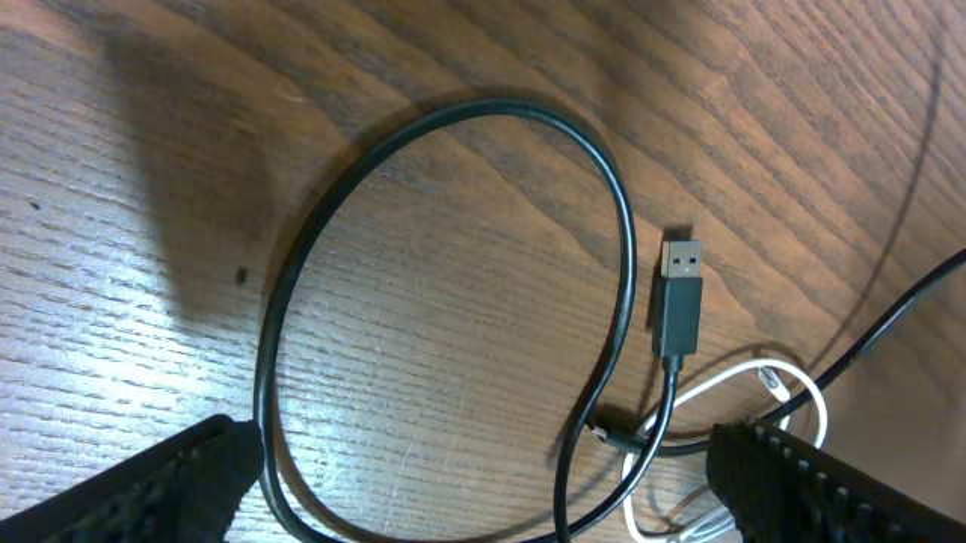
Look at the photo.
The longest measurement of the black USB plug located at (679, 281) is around 0.05 m.
